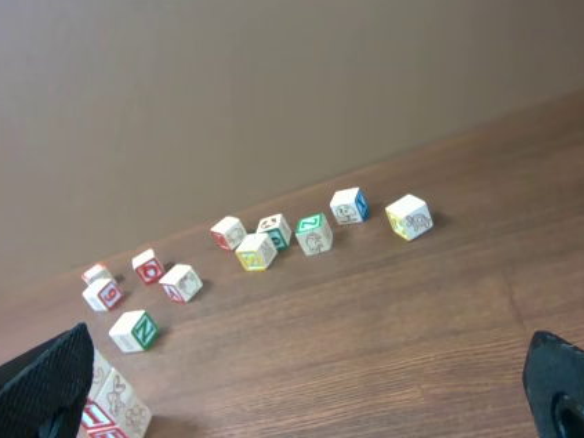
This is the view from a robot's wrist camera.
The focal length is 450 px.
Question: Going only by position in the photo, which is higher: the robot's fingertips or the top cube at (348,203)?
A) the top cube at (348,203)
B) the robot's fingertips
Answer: A

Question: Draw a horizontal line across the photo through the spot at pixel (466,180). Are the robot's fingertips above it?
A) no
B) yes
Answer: A

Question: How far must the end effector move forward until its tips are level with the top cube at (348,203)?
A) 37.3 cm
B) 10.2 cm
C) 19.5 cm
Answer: A

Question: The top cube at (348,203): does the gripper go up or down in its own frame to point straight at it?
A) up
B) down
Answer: B

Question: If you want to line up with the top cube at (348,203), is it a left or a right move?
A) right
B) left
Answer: A

